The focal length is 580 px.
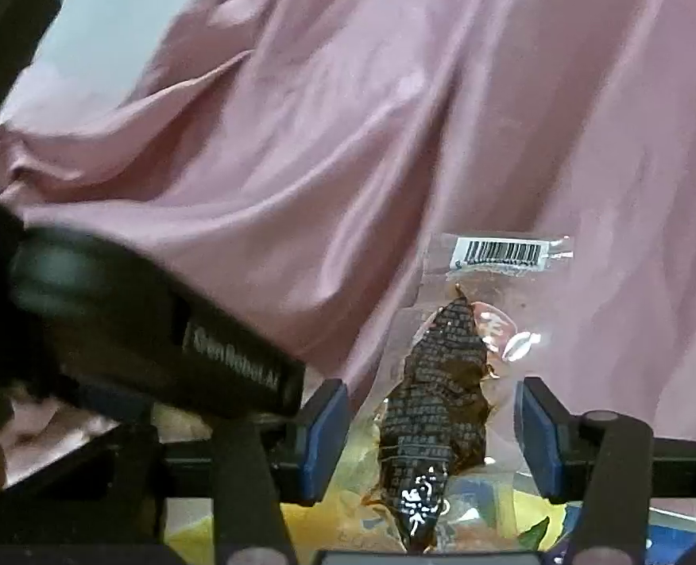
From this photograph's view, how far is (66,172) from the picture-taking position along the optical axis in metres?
0.502

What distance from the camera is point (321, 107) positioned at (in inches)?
19.47

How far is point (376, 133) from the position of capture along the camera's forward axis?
1.444 ft

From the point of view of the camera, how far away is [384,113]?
0.452 meters

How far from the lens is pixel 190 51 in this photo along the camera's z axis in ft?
1.599

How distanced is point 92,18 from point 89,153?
79.1 centimetres

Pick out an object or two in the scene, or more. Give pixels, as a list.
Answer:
- box [504,510]
- dark brown snack [440,407]

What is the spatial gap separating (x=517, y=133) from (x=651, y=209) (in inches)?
5.14

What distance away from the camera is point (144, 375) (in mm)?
139

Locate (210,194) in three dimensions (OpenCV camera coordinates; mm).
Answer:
(-124, -77, 515)

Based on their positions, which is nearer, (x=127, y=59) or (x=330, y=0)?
(x=330, y=0)

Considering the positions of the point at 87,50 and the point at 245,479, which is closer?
the point at 245,479

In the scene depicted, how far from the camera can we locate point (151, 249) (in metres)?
0.380

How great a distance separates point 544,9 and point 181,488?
421 millimetres

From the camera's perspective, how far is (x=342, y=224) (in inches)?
17.07

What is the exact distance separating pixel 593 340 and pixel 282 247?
9.90 inches

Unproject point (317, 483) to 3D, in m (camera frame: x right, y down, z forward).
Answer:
(-0.006, 0.036, 0.100)

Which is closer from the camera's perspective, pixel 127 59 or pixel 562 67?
pixel 562 67
